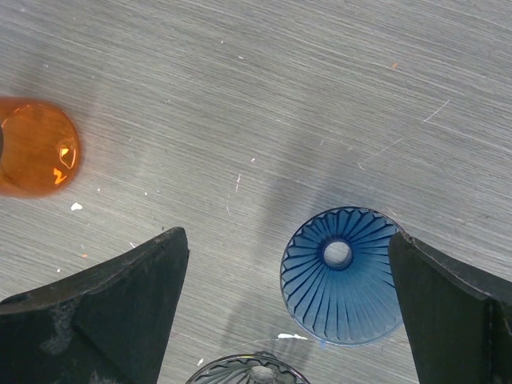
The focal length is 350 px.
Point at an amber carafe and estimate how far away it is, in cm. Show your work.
Location: (35, 168)
Edges: (20, 98), (20, 197)
Size in the image = 197 − 98 = 99 px
Physical size ≈ 7.9 cm
Depth = focal length × physical size ÷ size in the image = 350 × 7.9 ÷ 99 = 27.9 cm
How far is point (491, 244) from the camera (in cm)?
30.6
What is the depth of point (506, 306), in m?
0.069
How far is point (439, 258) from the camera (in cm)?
10.7
